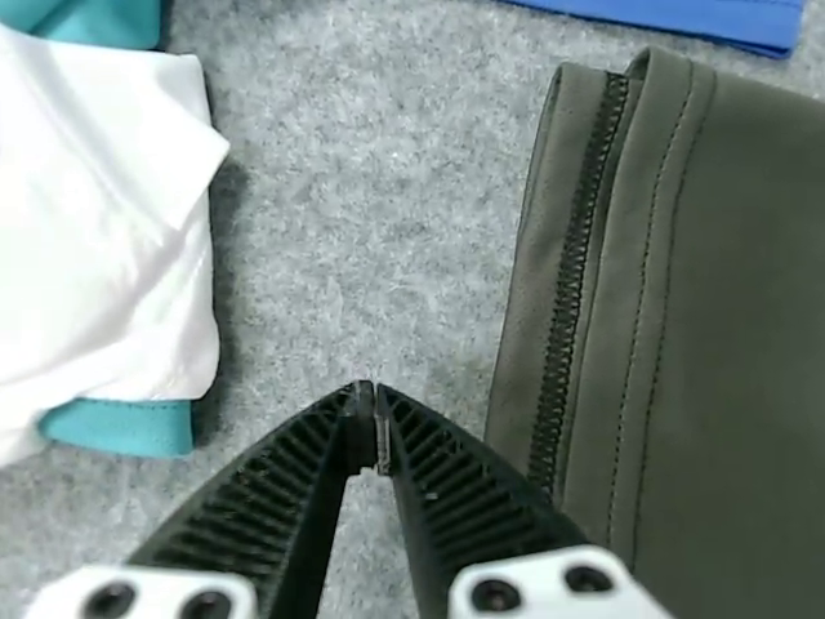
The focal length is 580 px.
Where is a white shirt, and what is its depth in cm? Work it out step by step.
Pixel: (90, 218)
Edge pixels: (114, 49), (114, 450)
Apparent size = 450 - 49 = 401 px
Actual size ≈ 9.7 cm
Distance from the camera = focal length · actual size / apparent size = 580 · 9.7 / 401 = 14.0 cm
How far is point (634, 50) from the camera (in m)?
0.165
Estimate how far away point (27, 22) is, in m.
0.136
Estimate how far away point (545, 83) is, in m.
0.162
